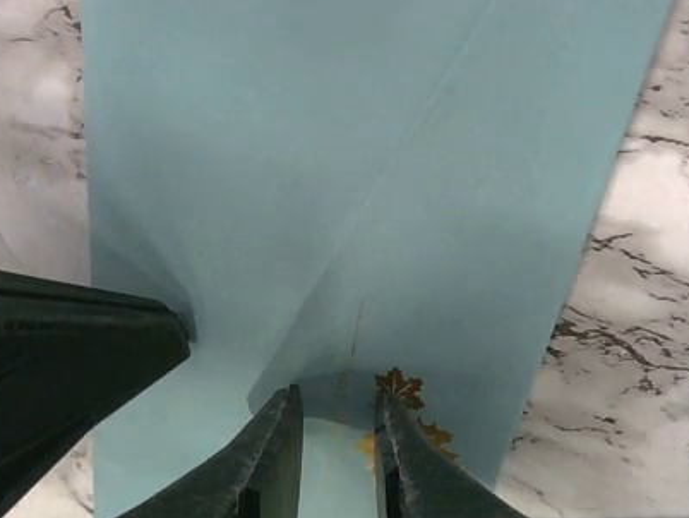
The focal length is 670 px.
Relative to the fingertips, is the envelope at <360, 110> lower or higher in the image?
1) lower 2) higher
2

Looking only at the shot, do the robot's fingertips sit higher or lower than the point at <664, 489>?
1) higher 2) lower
1

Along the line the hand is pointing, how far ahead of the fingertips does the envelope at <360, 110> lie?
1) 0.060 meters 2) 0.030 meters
2

